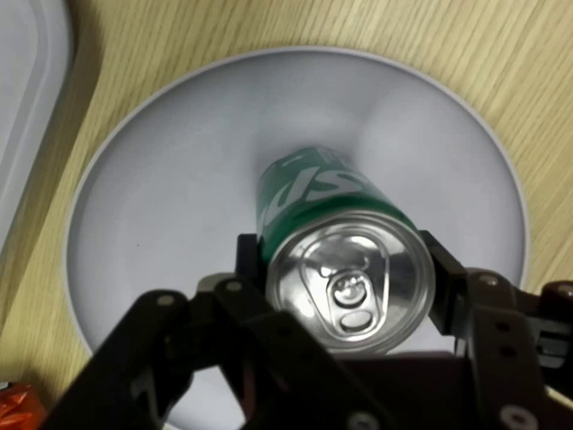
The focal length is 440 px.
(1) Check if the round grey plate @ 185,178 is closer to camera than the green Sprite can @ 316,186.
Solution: Nope
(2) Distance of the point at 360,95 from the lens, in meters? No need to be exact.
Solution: It's roughly 0.23 m from the lens.
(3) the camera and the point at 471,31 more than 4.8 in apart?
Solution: Yep
